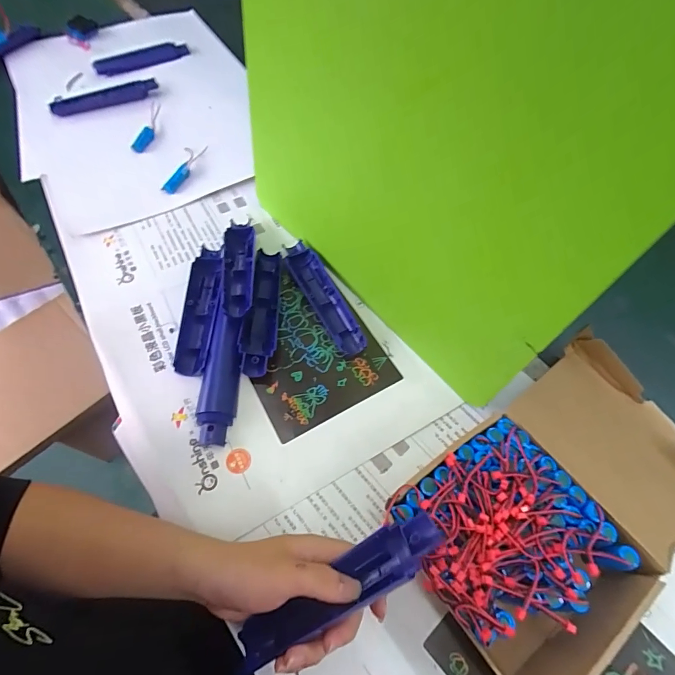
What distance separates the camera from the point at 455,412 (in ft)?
1.312

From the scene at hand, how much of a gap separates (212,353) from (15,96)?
0.559 metres

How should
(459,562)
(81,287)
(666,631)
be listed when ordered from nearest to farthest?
(459,562)
(666,631)
(81,287)

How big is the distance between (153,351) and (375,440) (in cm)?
25.1

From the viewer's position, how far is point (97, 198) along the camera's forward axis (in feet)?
2.149

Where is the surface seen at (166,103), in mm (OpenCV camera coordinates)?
(-304, -415, 685)

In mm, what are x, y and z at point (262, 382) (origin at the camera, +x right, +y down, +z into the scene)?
(-78, 47, 403)

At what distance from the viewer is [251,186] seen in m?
0.527

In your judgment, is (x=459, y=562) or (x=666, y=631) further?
(x=666, y=631)

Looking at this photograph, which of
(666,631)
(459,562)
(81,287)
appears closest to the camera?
(459,562)

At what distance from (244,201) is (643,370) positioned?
0.534m

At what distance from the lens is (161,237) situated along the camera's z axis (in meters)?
0.486

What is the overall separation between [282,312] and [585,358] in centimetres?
33.9

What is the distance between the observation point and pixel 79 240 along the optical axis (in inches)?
18.41

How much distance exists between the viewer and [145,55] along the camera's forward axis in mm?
624

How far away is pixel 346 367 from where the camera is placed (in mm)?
418

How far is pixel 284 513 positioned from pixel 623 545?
273mm

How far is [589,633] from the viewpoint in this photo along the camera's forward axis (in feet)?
0.924

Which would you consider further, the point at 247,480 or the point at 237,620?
the point at 247,480

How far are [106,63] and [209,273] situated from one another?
1.497 feet

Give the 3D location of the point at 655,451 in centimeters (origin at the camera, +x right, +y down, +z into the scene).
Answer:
(31.0, 11.1, 37.6)

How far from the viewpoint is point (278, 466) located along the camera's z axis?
363mm

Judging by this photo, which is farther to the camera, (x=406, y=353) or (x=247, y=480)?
(x=406, y=353)
